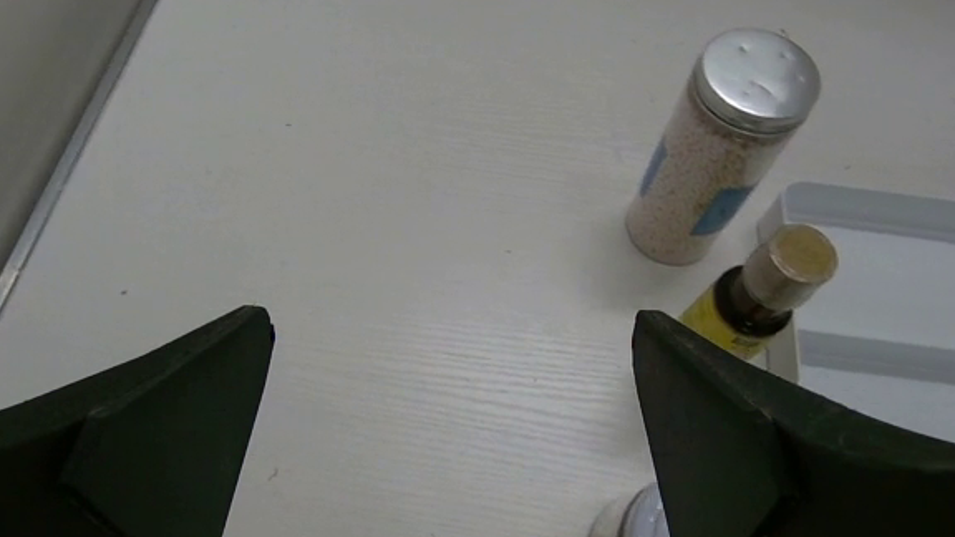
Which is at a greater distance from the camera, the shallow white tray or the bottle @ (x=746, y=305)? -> the shallow white tray
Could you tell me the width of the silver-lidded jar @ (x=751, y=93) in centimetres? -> about 5.4 cm
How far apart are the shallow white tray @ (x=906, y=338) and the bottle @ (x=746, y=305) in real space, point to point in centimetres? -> about 19.1 cm
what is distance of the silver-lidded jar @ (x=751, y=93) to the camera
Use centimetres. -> about 30.0 cm
